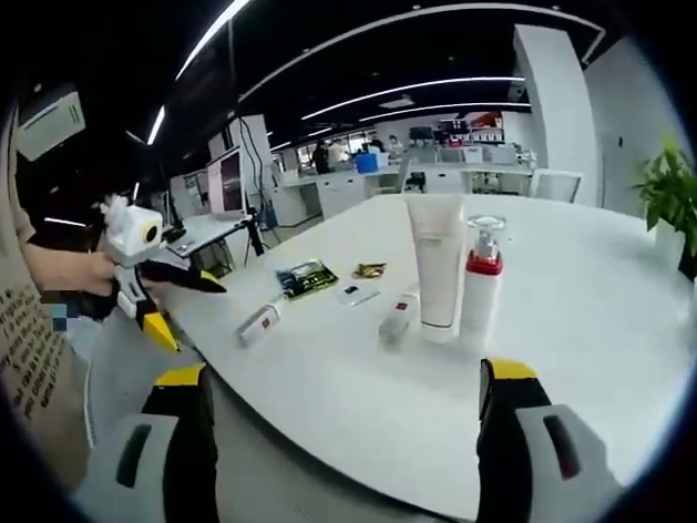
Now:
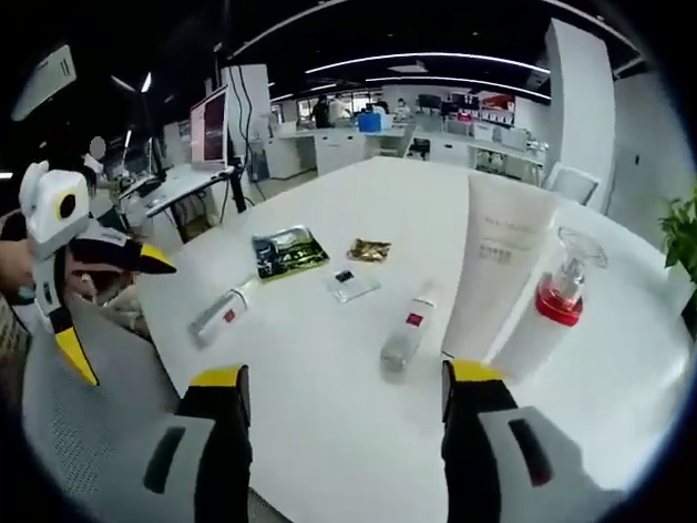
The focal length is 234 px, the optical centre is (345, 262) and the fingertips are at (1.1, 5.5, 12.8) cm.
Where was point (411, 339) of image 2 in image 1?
[400, 319]
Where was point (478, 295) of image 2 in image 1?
[428, 274]
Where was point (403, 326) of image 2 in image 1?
[393, 311]
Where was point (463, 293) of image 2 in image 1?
[421, 277]
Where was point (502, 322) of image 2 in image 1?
[453, 288]
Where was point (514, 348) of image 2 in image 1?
[467, 305]
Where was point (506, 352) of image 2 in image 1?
[464, 310]
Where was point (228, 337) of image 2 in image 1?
[265, 339]
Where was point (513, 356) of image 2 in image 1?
[469, 311]
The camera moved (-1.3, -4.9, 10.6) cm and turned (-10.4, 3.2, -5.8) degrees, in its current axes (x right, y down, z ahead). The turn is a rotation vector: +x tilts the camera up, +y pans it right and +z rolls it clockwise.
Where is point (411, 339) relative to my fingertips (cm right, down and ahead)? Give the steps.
Match in image 1: (400, 319)
Lens distortion: small
With the camera's turn undone = (400, 319) rotated by (10.4, -3.2, 5.8) degrees = (381, 280)
Parallax in y = 280 - 339 = -59 px
Pixels from centre = 280 - 262 = 18 px
Depth = (focal length · move down - pixels from centre · move ahead) / parallax = (234 · (-4.9) - 18 · 10.6) / (-59) = (-1146.6 - 190.8) / (-59) = -1337.4 / (-59) = 22.7 cm
Right of the camera ≈ 6.9 cm
Down from the camera ≈ 8.0 cm
Offset = (right, down, depth) - fingertips = (6.9, 8.0, 22.7) - (1.1, 5.5, 12.8) = (5.8, 2.5, 9.9) cm
Is that point where the fingertips would close? no
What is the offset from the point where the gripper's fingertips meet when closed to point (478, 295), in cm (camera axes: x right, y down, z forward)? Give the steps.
Match in image 1: (428, 274)
Lens distortion: too large to triangulate
Depth by eye ≈ 14.4 cm
Right of the camera ≈ 9.3 cm
Down from the camera ≈ 2.3 cm
Offset = (right, down, depth) - fingertips = (9.3, 2.3, 14.4) - (1.1, 5.5, 12.8) = (8.2, -3.2, 1.6) cm
Is that point where the fingertips would close? no
